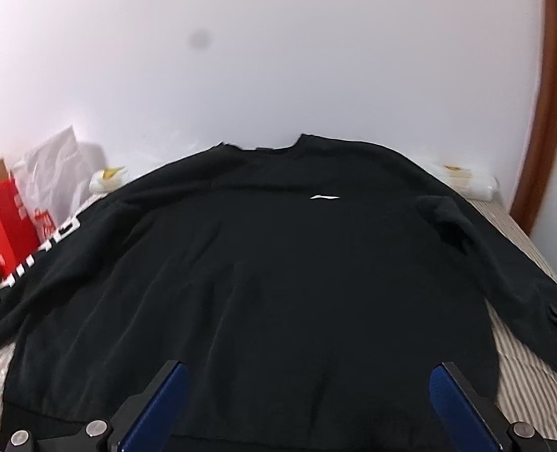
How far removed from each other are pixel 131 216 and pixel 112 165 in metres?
0.31

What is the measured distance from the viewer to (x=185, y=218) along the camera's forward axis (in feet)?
1.53

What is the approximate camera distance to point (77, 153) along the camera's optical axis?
0.62 metres

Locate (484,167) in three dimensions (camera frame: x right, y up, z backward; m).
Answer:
(0.450, 0.149, -0.570)

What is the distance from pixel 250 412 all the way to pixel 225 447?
0.04 metres

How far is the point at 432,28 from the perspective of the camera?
1.515 ft

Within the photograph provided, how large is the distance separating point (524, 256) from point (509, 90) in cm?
39.0

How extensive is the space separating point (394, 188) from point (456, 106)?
24.6 centimetres

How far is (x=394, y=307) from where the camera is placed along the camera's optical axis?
0.29m

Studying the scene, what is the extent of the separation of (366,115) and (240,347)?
0.50 m

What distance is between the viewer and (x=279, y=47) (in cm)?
53.1

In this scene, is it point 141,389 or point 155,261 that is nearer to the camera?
point 141,389

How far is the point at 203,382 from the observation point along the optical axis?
0.740 ft

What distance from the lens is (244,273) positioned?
34.6cm

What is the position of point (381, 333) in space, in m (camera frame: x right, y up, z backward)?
(0.095, -0.098, -0.260)

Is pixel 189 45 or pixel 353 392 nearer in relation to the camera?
pixel 353 392

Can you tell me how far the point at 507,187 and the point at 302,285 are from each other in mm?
590

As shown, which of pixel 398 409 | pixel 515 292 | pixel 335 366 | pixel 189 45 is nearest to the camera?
pixel 398 409

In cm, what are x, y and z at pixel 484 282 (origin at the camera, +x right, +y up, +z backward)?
(24.3, -5.9, -30.0)

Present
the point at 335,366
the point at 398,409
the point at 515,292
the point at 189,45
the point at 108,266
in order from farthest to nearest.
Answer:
1. the point at 189,45
2. the point at 108,266
3. the point at 515,292
4. the point at 335,366
5. the point at 398,409

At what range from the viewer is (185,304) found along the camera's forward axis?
0.31 metres

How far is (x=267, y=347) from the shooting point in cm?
25.5
